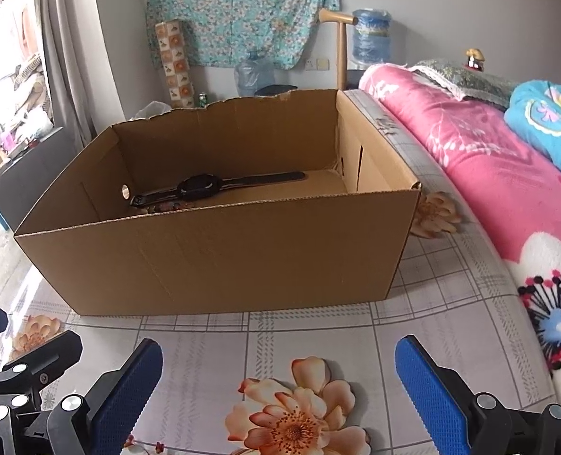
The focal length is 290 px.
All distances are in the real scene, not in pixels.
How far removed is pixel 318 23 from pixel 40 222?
6.694 feet

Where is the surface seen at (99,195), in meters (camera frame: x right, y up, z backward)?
(-0.213, 0.044, -0.296)

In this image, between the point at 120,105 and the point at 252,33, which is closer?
the point at 120,105

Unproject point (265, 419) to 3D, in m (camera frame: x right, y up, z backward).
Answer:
(-0.010, -0.127, -0.162)

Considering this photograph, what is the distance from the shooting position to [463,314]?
0.623ft

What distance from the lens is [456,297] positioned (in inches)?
8.03

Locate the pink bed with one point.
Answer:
(556, 216)

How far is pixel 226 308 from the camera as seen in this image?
223mm

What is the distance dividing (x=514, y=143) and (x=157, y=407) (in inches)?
26.71

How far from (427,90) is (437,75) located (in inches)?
5.02

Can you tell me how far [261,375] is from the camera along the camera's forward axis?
187 millimetres

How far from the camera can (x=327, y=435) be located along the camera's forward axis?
0.492 ft

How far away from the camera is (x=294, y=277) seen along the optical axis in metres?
0.197

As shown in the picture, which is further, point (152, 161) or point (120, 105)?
point (120, 105)

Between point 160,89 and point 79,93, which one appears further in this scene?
point 160,89

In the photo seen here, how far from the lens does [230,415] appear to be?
165mm

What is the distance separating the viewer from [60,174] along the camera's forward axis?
22.7cm

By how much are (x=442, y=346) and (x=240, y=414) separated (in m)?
0.156
